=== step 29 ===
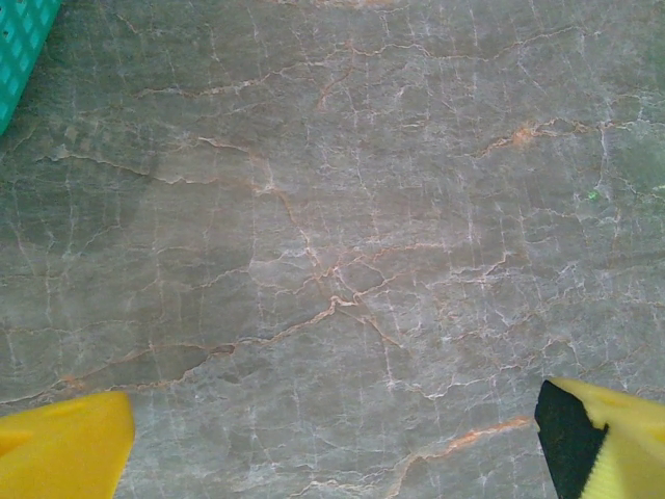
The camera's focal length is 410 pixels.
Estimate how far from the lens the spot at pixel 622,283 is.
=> Its depth is about 0.257 meters.
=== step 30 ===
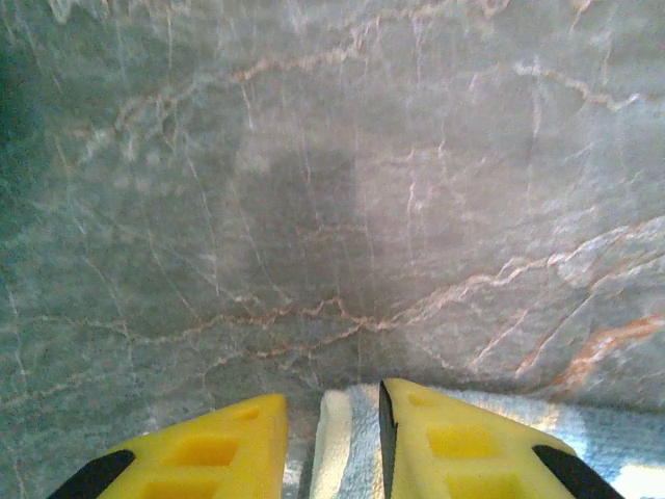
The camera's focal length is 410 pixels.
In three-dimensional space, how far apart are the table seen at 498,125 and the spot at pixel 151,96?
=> That's roughly 0.087 meters.
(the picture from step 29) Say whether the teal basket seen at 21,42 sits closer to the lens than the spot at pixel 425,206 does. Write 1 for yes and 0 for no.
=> 1
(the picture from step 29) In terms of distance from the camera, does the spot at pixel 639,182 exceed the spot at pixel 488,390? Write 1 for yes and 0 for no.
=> 1
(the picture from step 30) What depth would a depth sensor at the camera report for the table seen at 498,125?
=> Around 0.104 meters.
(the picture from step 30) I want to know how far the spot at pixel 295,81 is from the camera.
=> About 0.099 meters from the camera.
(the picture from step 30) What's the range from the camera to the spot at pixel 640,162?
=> 0.108 meters.
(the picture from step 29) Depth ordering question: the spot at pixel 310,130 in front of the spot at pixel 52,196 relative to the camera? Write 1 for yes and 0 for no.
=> 0
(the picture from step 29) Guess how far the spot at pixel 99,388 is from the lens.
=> Roughly 0.179 meters.
